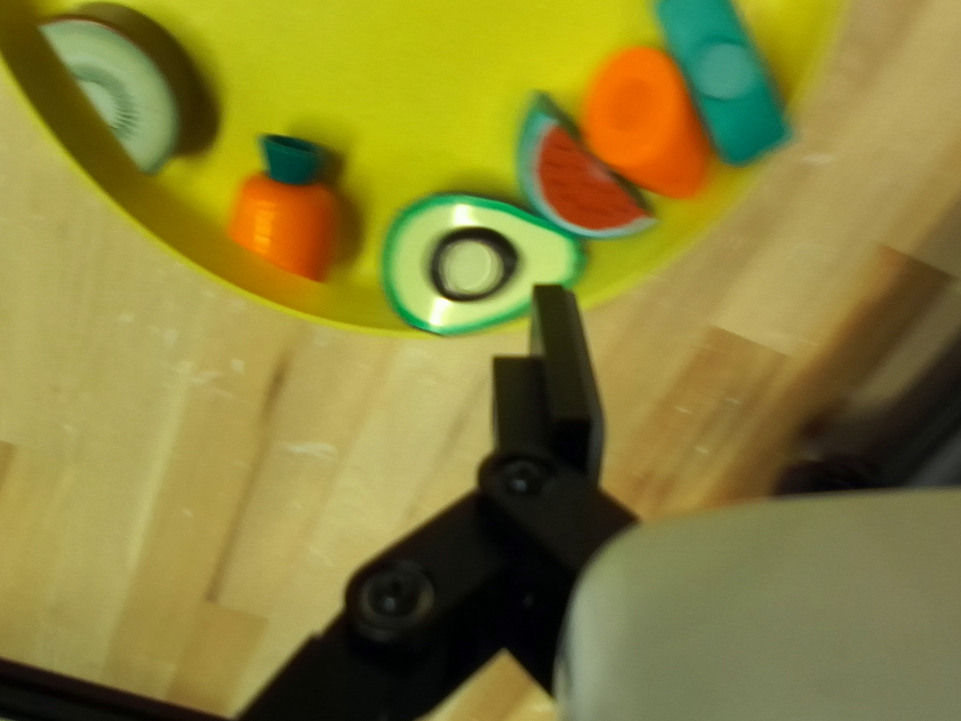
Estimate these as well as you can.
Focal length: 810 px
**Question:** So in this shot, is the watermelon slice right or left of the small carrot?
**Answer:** Right

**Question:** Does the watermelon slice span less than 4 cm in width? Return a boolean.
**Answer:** True

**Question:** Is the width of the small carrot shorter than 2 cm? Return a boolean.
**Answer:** False

